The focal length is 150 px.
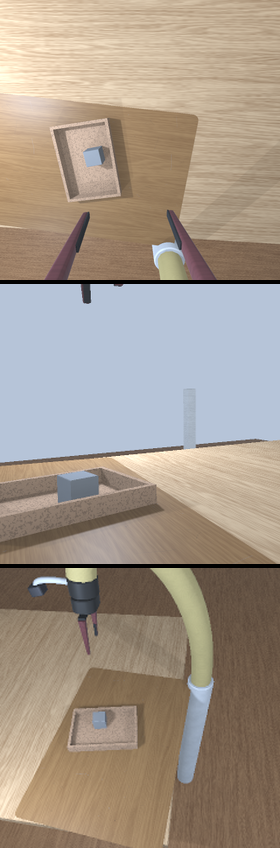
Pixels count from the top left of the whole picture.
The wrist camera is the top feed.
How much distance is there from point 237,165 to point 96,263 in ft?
5.182

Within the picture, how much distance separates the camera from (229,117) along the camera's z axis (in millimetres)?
392

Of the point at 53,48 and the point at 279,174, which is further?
the point at 279,174

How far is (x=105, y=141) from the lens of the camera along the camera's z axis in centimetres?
38.8

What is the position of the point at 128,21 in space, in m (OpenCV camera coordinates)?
(-0.027, -0.275, 0.342)

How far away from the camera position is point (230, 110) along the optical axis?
0.389 meters

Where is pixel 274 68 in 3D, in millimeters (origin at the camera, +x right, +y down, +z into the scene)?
(313, -169, 375)

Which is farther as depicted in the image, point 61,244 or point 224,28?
point 61,244

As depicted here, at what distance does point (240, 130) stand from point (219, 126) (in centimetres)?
5.6

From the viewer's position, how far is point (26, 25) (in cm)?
33.4

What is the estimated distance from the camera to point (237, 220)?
44.7cm

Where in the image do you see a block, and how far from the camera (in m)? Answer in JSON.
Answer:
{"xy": [94, 156], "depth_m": 0.354}

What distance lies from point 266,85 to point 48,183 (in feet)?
2.036

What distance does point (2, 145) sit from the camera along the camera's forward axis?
1.255 ft

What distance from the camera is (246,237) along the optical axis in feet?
1.502

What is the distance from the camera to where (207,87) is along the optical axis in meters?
0.376

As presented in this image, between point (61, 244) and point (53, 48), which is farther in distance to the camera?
point (61, 244)

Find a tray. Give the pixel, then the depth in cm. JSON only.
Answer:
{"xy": [74, 163], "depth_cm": 39.6}

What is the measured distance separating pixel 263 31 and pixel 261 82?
109 mm
